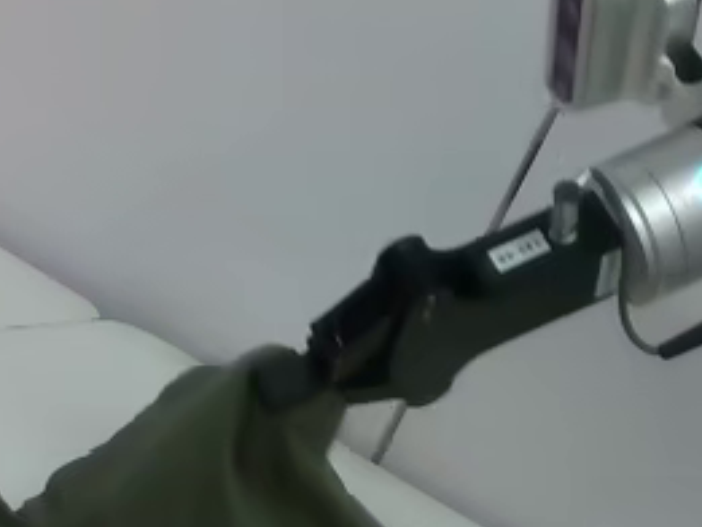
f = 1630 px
Operator: what depth is pixel (480, 466) at
In cm, please.
Robot: ~91.7 centimetres
Operator: Find the depth of pixel (259, 108). In cm, please.
Robot: ~95.2 centimetres
Operator: Is pixel (496, 289) located more distant from the camera compared to pixel (138, 369)? Write 1 for yes and 0 for no.
Robot: 0
Operator: How far does the camera sit from pixel (404, 47) in cm?
Robot: ~92.1 centimetres
